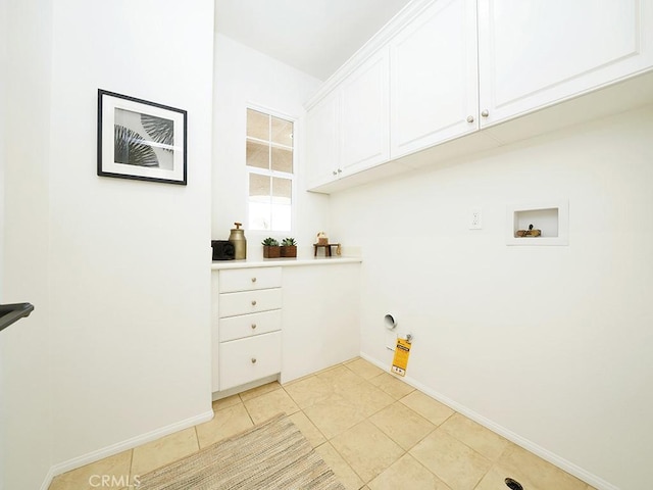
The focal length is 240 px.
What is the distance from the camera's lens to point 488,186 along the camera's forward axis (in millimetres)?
1405

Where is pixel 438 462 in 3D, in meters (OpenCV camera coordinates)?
(0.54, 1.06, 1.15)

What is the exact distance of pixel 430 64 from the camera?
135 centimetres

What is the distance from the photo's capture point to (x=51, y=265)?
1.08 m

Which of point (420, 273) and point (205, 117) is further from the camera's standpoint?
point (420, 273)

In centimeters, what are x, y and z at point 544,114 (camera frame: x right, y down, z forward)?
(96, -57, 104)

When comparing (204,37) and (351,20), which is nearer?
(204,37)

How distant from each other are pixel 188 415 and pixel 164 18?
223cm

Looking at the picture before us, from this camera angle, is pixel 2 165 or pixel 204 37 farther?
pixel 204 37

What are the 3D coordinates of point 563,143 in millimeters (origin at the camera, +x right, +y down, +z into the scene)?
(1148, -491, 1146)

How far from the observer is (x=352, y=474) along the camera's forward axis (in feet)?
3.58

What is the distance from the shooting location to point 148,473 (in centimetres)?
109

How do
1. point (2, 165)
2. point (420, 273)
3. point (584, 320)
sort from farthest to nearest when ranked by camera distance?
point (420, 273) > point (584, 320) > point (2, 165)

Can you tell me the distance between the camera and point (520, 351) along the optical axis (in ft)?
4.17

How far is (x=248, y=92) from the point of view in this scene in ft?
7.07

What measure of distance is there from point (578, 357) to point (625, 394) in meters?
0.17

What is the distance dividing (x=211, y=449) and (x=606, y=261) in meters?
2.07

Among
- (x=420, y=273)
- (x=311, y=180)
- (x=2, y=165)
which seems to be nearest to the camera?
(x=2, y=165)

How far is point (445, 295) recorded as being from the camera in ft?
5.25

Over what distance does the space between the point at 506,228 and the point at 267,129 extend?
2125 millimetres

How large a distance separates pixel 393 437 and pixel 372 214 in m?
1.56

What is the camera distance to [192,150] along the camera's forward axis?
1.37m

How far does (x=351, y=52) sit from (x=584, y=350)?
2.70 metres
